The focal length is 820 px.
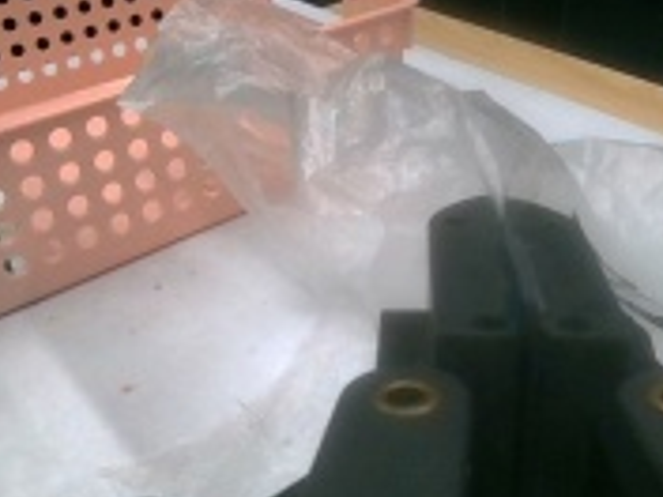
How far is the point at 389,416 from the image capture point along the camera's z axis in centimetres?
7.1

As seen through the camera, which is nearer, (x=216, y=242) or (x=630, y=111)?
(x=216, y=242)

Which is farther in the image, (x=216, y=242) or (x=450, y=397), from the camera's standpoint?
(x=216, y=242)

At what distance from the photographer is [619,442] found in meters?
0.07

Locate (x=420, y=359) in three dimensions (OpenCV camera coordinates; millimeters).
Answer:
(9, 12, 85)

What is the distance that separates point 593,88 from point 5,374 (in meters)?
0.39

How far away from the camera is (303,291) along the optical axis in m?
0.35

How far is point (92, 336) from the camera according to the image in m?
0.34

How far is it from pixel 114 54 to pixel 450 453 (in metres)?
0.52

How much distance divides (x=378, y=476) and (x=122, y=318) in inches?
11.78

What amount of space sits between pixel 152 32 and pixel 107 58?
34 millimetres

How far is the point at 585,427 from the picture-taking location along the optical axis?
0.257 feet

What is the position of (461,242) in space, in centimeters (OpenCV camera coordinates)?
(1.7, -0.1, 10.4)

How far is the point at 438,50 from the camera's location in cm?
59.1

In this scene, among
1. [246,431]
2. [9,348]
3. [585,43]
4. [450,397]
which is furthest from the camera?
[585,43]

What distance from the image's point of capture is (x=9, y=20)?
1.663 ft

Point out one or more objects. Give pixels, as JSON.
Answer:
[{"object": "crumpled clear plastic bag", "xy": [276, 92]}]

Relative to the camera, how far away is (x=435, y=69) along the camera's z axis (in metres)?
0.55
